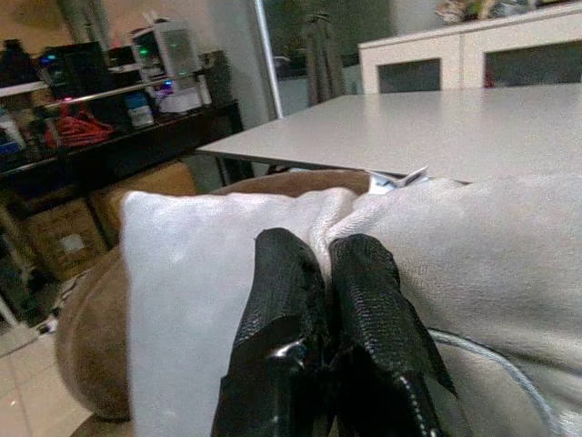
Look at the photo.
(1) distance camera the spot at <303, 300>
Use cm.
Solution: About 6.6 centimetres.
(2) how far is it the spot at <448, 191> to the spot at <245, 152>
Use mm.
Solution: About 828 millimetres.
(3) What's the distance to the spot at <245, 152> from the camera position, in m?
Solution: About 0.910 metres.
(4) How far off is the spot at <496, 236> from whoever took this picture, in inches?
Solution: About 3.6 inches.
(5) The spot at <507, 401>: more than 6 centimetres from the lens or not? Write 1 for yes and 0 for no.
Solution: 1
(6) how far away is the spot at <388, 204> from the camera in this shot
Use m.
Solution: About 0.112 metres.
